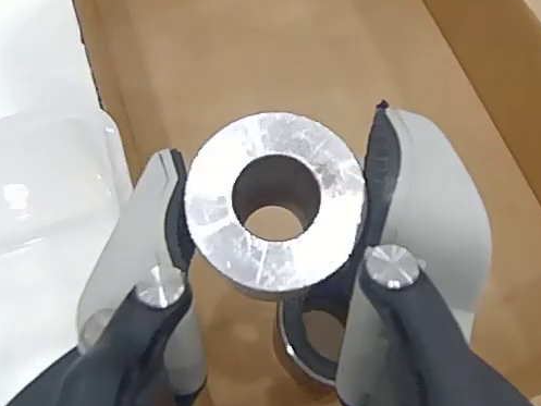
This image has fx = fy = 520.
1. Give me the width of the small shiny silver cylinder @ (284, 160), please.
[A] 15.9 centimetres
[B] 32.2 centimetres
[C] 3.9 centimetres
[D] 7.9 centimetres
C
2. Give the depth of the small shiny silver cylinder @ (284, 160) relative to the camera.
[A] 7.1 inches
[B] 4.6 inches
B
